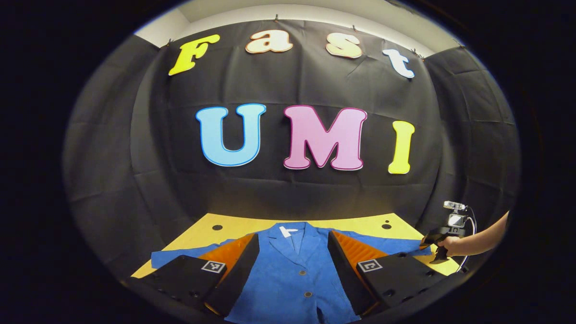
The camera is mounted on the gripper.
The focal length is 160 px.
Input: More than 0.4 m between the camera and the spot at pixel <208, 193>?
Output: Yes
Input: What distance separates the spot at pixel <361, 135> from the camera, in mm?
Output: Roughly 567 mm
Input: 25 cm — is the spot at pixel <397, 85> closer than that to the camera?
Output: No
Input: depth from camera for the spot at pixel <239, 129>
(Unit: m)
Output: Roughly 0.597 m
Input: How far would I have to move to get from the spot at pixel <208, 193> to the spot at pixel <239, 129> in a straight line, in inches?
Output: Roughly 15.5 in
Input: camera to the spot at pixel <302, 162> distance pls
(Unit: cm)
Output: Roughly 60.8 cm
